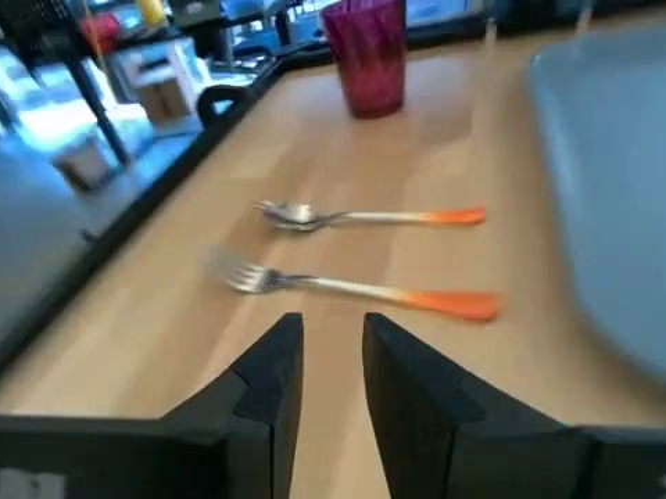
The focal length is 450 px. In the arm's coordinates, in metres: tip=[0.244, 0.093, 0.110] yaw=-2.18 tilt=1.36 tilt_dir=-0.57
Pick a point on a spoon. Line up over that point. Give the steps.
Spoon: at (290, 215)
Where the gripper would land: below the picture
Gap right in the picture ~ -0.029 m
Gap up in the picture ~ 0.234 m
Picture right, in the arm's axes = (cos(yaw), sin(yaw)) = (cos(-2.18), sin(-2.18)) = (-0.572, -0.820)
Picture up, in the arm's axes = (-sin(yaw), cos(yaw)) = (0.820, -0.572)
Move = gap right * picture right + gap up * picture up = -0.029 * (-0.572, -0.820) + 0.234 * (0.820, -0.572) = (0.208, -0.110) m
Target = tip + move = (0.244, 0.093) + (0.208, -0.110) = (0.452, -0.017) m
Distance to move = sqrt(0.208**2 + (-0.110)**2) = 0.235 m
Already lined up (within 0.02 m)? 0.235 >= 0.02, so no
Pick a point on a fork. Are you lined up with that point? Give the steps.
Fork: at (472, 305)
Where the gripper would land: below the picture
Gap right in the picture ~ 0.071 m
Gap up in the picture ~ 0.113 m
Picture right, in the arm's axes = (cos(yaw), sin(yaw)) = (cos(-2.18), sin(-2.18)) = (-0.572, -0.820)
Picture up, in the arm's axes = (-sin(yaw), cos(yaw)) = (0.820, -0.572)
Move = gap right * picture right + gap up * picture up = 0.071 * (-0.572, -0.820) + 0.113 * (0.820, -0.572) = (0.052, -0.123) m
Target = tip + move = (0.244, 0.093) + (0.052, -0.123) = (0.296, -0.030) m
Distance to move = sqrt(0.052**2 + (-0.123)**2) = 0.134 m
Lined up (within 0.02 m)? 0.134 >= 0.02, so no
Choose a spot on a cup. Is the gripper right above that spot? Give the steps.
Cup: at (364, 22)
Where the gripper would land: below the picture
Gap right in the picture ~ 0.067 m
Gap up in the picture ~ 0.398 m
Picture right, in the arm's axes = (cos(yaw), sin(yaw)) = (cos(-2.18), sin(-2.18)) = (-0.572, -0.820)
Picture up, in the arm's axes = (-sin(yaw), cos(yaw)) = (0.820, -0.572)
Move = gap right * picture right + gap up * picture up = 0.067 * (-0.572, -0.820) + 0.398 * (0.820, -0.572) = (0.288, -0.283) m
Target = tip + move = (0.244, 0.093) + (0.288, -0.283) = (0.532, -0.190) m
Distance to move = sqrt(0.288**2 + (-0.283)**2) = 0.404 m
Lined up (within 0.02 m)? 0.404 >= 0.02, so no
